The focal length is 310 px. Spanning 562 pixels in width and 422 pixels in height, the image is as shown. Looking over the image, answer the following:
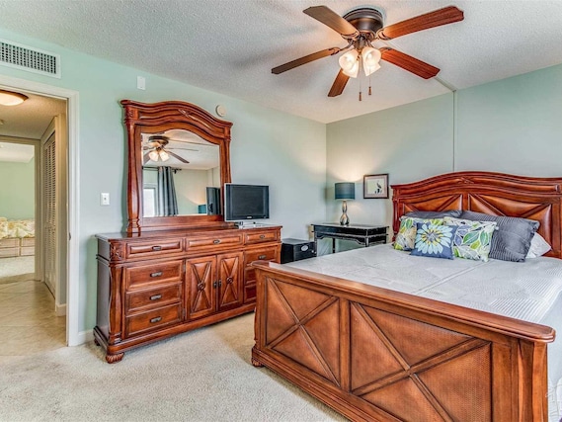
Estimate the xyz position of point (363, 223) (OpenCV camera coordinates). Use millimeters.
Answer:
(1221, 189, 4464)

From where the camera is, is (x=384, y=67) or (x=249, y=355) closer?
(x=249, y=355)

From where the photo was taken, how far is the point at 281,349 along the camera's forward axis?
210 centimetres

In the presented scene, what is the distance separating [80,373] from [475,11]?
3.72 meters

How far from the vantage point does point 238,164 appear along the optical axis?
12.5 ft

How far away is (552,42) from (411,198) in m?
1.90

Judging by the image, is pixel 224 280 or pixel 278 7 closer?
pixel 278 7

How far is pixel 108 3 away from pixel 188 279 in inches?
83.3

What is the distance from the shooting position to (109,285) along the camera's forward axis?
2523 millimetres

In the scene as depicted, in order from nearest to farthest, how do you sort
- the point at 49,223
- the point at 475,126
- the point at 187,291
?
the point at 187,291 → the point at 475,126 → the point at 49,223

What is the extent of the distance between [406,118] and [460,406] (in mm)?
3486

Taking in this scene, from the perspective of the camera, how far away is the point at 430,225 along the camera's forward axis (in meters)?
2.78

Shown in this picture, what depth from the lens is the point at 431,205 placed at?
3.55m

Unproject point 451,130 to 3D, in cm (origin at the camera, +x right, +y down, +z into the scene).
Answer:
(201, -94, 354)

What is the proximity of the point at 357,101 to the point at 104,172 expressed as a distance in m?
2.95

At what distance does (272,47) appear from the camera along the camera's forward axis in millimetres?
2558

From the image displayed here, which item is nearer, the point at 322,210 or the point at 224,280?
the point at 224,280

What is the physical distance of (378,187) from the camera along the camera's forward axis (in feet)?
14.0

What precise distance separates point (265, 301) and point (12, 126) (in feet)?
14.6

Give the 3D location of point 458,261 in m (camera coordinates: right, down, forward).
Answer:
(1.44, 0.41, 2.44)

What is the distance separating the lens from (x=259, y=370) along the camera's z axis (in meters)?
2.23

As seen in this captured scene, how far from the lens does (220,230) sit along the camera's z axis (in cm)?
308

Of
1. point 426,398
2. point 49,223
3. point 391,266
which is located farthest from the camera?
point 49,223
